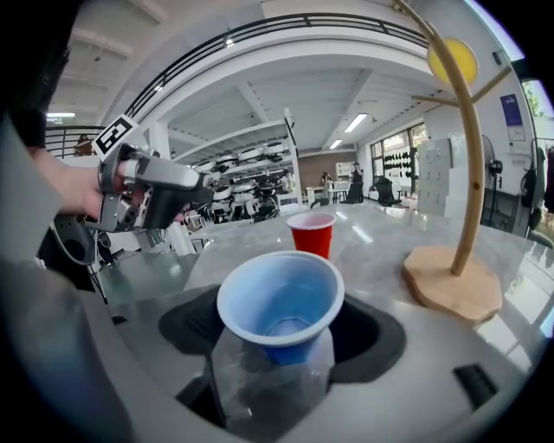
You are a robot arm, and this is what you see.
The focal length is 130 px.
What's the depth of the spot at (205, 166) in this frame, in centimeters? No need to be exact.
approx. 155 centimeters
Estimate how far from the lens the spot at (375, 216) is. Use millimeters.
approx. 371 millimeters
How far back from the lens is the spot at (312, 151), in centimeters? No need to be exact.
approx. 482 centimeters
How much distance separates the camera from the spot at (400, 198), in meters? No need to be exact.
approx. 2.85 meters
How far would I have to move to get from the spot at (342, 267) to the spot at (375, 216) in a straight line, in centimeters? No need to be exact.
approx. 30 centimeters
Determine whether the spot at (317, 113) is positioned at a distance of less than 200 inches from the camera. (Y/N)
Y
